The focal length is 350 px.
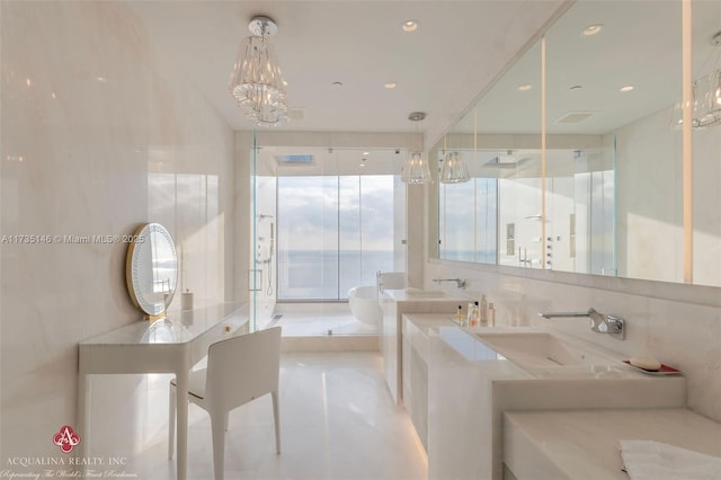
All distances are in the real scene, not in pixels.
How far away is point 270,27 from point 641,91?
1913 mm

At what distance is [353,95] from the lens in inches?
123

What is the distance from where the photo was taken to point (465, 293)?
2.74m

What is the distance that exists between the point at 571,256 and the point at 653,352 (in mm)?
504

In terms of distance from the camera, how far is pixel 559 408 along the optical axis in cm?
95

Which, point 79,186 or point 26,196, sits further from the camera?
point 79,186

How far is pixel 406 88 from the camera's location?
2996 millimetres

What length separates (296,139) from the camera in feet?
13.8

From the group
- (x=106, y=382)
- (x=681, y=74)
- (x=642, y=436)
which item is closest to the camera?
(x=642, y=436)

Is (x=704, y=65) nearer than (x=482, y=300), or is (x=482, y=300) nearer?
(x=704, y=65)

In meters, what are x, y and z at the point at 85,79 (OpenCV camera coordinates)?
(-1.33, -0.78, 1.70)

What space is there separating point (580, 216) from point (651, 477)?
104 cm

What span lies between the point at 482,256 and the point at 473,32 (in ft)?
4.77

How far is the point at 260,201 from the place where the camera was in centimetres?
433

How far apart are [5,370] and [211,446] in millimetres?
1334

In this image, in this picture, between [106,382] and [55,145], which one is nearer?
[55,145]

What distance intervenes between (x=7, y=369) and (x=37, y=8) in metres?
1.42

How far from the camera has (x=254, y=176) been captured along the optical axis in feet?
13.9

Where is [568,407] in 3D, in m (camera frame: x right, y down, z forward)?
(0.56, 0.45, 0.95)

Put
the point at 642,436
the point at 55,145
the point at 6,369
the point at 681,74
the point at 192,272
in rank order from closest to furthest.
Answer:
the point at 642,436 → the point at 681,74 → the point at 6,369 → the point at 55,145 → the point at 192,272

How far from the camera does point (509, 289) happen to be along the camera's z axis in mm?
2035

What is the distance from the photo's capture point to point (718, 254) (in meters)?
0.89

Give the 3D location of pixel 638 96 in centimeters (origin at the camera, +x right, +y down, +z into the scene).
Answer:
(91, -47, 115)
